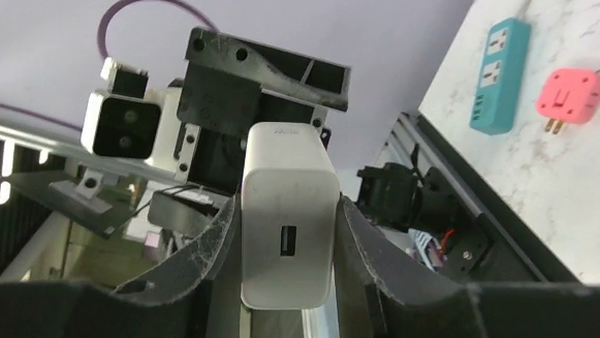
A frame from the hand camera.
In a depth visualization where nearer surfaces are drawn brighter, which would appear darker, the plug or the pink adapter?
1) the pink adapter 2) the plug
1
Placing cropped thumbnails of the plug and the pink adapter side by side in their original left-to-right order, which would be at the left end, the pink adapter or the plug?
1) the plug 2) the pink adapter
1
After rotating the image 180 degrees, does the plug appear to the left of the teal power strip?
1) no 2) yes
1
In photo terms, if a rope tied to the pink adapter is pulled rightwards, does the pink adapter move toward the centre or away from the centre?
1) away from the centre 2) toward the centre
1
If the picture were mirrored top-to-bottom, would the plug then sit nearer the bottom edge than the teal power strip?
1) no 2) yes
1
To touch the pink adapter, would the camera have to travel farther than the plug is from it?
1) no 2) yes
2
